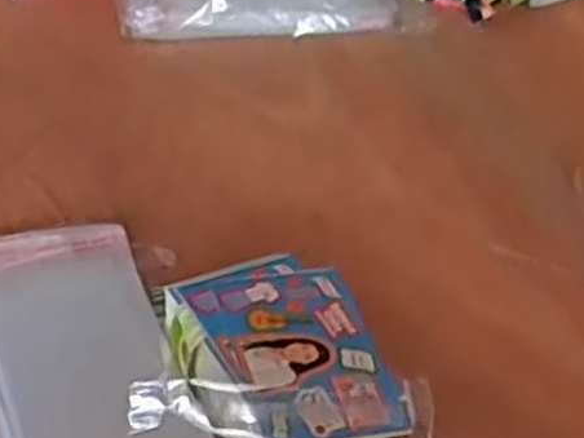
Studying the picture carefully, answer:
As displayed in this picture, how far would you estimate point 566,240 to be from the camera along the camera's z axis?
533 millimetres

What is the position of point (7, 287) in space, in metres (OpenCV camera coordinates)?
(-0.133, 0.032, 0.437)

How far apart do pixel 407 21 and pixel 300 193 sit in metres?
0.250

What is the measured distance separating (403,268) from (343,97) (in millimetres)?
174

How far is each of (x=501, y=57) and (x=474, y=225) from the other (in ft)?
0.733

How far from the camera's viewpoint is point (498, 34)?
0.743 metres

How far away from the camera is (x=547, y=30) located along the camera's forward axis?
76.2 cm

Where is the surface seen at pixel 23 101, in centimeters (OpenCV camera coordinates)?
(-16.8, -7.4, 58.7)

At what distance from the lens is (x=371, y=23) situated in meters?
0.714

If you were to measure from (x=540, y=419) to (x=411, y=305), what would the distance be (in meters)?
0.086

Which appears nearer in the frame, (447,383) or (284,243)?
(447,383)

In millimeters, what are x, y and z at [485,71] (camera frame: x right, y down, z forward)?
(139, -106, 691)

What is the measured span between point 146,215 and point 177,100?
0.126 meters

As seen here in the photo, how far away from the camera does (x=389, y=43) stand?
2.305 feet

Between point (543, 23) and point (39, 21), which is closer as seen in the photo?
point (39, 21)

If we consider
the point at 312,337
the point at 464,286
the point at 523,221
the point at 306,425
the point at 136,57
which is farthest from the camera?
the point at 136,57

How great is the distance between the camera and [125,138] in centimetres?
56.2

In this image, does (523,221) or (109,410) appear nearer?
(109,410)

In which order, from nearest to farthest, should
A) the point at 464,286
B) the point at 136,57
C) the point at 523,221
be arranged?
the point at 464,286, the point at 523,221, the point at 136,57

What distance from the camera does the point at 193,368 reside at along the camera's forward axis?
39.4 cm

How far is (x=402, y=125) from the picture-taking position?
0.614 metres

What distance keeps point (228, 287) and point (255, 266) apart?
0.067 ft

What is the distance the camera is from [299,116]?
607 millimetres
